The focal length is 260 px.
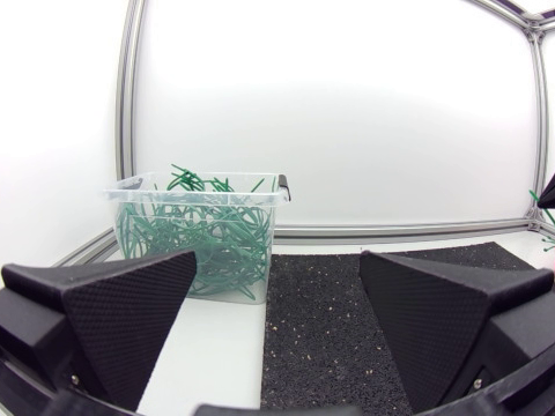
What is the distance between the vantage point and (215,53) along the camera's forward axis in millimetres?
542

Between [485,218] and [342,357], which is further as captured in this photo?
[485,218]

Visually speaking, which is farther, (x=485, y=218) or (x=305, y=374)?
(x=485, y=218)

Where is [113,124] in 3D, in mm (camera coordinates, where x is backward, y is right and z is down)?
(-527, -401, -198)

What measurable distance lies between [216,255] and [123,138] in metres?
0.419

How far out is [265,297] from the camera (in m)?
0.381

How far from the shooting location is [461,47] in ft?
1.706

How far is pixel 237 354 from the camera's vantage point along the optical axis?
0.274 metres

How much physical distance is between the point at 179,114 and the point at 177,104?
0.028 metres

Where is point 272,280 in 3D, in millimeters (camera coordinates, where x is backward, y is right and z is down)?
(-431, -9, 122)

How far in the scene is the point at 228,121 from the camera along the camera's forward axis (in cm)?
58.8

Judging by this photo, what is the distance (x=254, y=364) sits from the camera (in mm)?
259

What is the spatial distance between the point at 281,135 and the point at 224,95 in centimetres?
16.8

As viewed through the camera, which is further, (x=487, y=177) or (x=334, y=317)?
(x=487, y=177)

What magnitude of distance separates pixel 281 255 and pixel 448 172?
1.690 feet

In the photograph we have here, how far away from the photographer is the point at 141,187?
1.500 feet

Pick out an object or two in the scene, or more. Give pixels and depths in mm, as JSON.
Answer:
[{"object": "bin", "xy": [201, 236], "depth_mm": 341}]

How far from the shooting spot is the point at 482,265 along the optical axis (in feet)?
1.409
